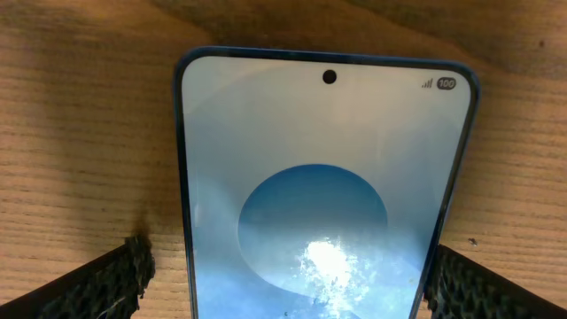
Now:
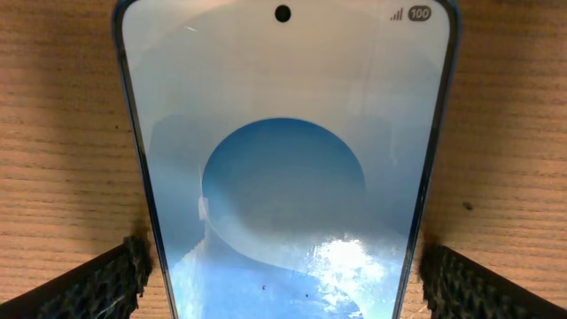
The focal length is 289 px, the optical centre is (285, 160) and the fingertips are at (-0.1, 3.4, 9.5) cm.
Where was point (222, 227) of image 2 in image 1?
[252, 256]
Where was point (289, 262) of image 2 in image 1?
[312, 291]
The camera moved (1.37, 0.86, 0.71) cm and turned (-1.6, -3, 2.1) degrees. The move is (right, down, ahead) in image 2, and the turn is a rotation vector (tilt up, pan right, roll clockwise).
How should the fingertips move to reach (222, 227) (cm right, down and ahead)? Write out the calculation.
Match in image 1: (252, 256)
Lens distortion: small
Without the rotation = (252, 256) rotated by (1.6, 3, -2.1) degrees = (271, 248)
Parallax in x = 271 - 222 = 49 px
Pixels from centre = 271 - 285 = -14 px
Depth = (focal length * move right - pixels from centre * move ahead) / parallax = (289 * 1.37 - (-14) * 0.71) / 49 = (395.93 - (-9.94)) / 49 = 405.87 / 49 = 8.3 cm
Right of the camera = (x - centre x) * depth / focal length = (222 - 285) * 8.3 / 289 = -1.8 cm
Down from the camera = (y - centre y) * depth / focal length = (227 - 160) * 8.3 / 289 = 1.9 cm
From the fingertips = (right, down, depth) - fingertips = (-1.8, 1.9, 8.3) - (-0.1, 3.4, 9.5) = (-1.7, -1.5, -1.2) cm
Between the fingers? no
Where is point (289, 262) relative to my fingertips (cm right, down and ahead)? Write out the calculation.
Match in image 1: (312, 291)
Lens distortion: small
Without the rotation = (312, 291) rotated by (1.6, 3, -2.1) degrees = (332, 281)
Parallax in x = 332 - 289 = 43 px
Pixels from centre = 332 - 285 = 47 px
Depth = (focal length * move right - pixels from centre * move ahead) / parallax = (289 * 1.37 - 47 * 0.71) / 43 = (395.93 - 33.37) / 43 = 362.56 / 43 = 8.4 cm
Right of the camera = (x - centre x) * depth / focal length = (289 - 285) * 8.4 / 289 = 0.1 cm
Down from the camera = (y - centre y) * depth / focal length = (262 - 160) * 8.4 / 289 = 3.0 cm
From the fingertips = (right, down, depth) - fingertips = (0.1, 3.0, 8.4) - (-0.1, 3.4, 9.5) = (0.2, -0.4, -1.1) cm
Between the fingers? yes
